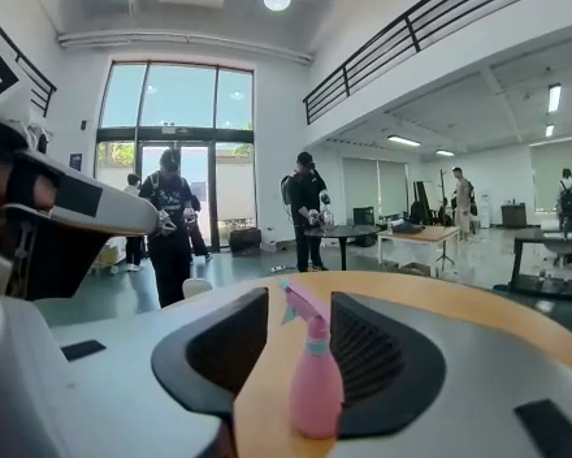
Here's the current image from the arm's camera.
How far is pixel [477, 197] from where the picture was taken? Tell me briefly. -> About 4.13 m from the camera.
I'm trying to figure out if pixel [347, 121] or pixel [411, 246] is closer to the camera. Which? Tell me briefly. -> Should be pixel [347, 121].
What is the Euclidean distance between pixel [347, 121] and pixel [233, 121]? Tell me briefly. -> Roughly 2.40 m.
